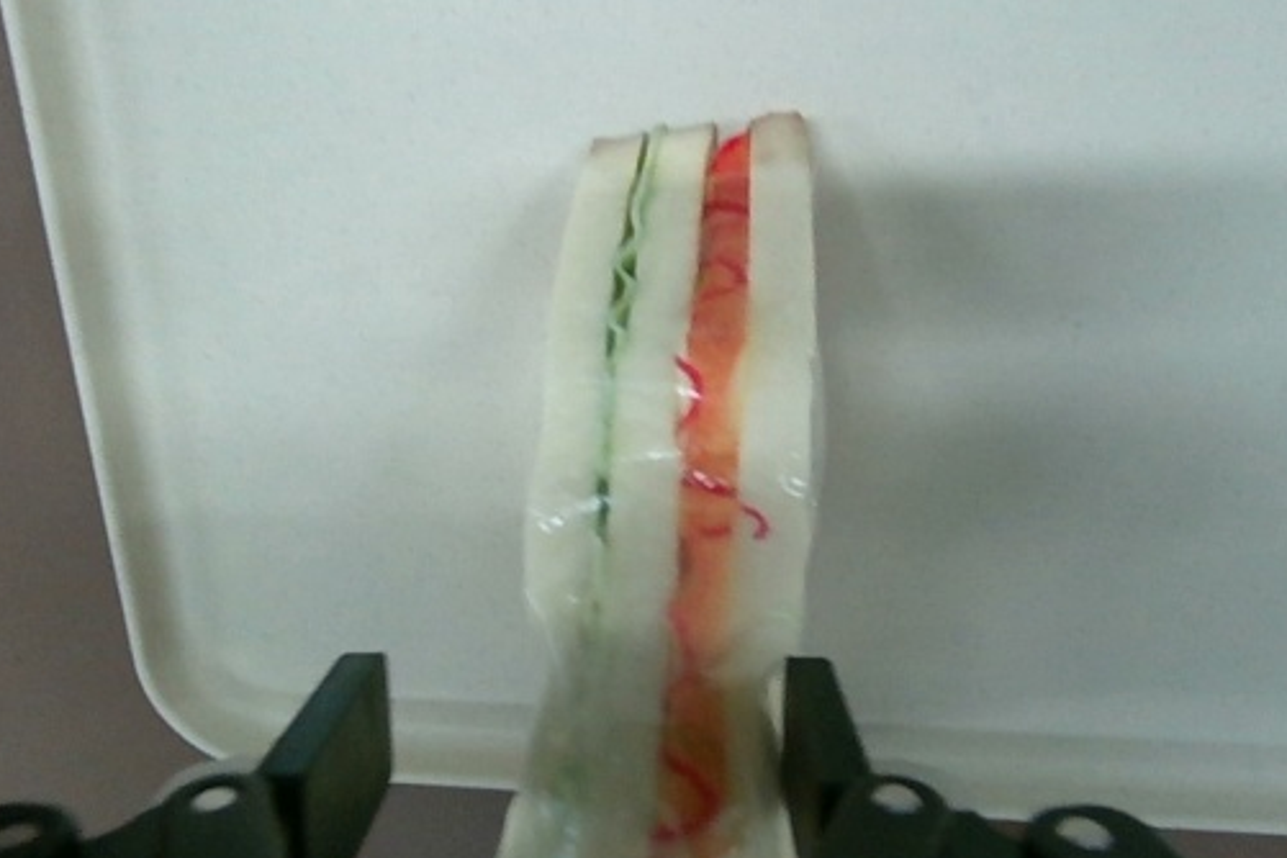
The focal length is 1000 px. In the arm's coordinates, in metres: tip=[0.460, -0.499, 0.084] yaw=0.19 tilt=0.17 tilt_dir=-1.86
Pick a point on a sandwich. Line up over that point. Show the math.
Sandwich: pixel (674, 412)
Going straight down, the gripper lands at: (590, 694)
Offset right in the image ≈ 0.013 m
Offset up in the image ≈ 0.047 m
Image right, in the arm's axes = (cos(yaw), sin(yaw)) = (cos(0.19), sin(0.19)) = (0.982, 0.189)
Image up, in the arm's axes = (-sin(yaw), cos(yaw)) = (-0.189, 0.982)
Move = offset right × image right + offset up × image up = 0.013 × (0.982, 0.189) + 0.047 × (-0.189, 0.982) = (0.004, 0.049) m
New position = tip + move = (0.460, -0.499) + (0.004, 0.049) = (0.464, -0.450) m
Length of the move = √(0.004² + 0.049²) = 0.049 m
Lined up before the move (within 0.02 m)? 0.049 ≥ 0.02, so no
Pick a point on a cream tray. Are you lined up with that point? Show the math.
Cream tray: pixel (1123, 134)
Going straight down, the gripper lands at: (590, 694)
Offset right in the image ≈ 0.102 m
Offset up in the image ≈ 0.083 m
Image right, in the arm's axes = (cos(yaw), sin(yaw)) = (cos(0.19), sin(0.19)) = (0.982, 0.189)
Image up, in the arm's axes = (-sin(yaw), cos(yaw)) = (-0.189, 0.982)
Move = offset right × image right + offset up × image up = 0.102 × (0.982, 0.189) + 0.083 × (-0.189, 0.982) = (0.084, 0.101) m
New position = tip + move = (0.460, -0.499) + (0.084, 0.101) = (0.544, -0.398) m
Length of the move = √(0.084² + 0.101²) = 0.131 m
Lined up (within 0.02 m)? 0.131 ≥ 0.02, so no
